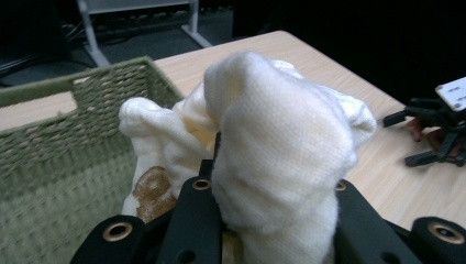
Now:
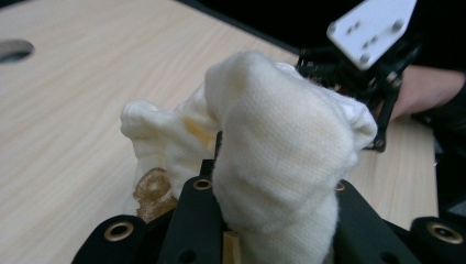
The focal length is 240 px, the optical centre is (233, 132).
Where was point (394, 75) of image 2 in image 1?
out of view
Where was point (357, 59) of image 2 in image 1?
[453, 106]
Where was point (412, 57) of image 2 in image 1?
out of view
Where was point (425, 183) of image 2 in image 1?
out of view
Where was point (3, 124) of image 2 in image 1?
hidden
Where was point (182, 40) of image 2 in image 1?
[326, 77]
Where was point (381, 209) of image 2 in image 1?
[454, 205]
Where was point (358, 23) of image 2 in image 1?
[458, 87]
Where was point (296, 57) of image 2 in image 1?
[402, 105]
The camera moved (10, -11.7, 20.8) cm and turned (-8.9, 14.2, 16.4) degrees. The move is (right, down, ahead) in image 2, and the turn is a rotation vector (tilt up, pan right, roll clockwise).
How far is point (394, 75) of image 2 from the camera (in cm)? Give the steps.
In image 1: out of view, so can't triangulate
Depth ≈ 20.7 cm
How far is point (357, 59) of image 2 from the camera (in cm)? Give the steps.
In image 1: (453, 106)
Lens distortion: small
Corrected for the turn = (453, 106) rotated by (8.9, -14.2, -16.4) degrees = (351, 28)
Parallax in y = 28 - 59 = -31 px
Pixels from centre = 28 - 132 = -104 px
Depth = (focal length × move down - pixels from centre × move ahead) / parallax = (240 × (-11.7) - (-104) × 20.8) / (-31) = (-2808 - (-2163.2)) / (-31) = -644.8 / (-31) = 20.8 cm
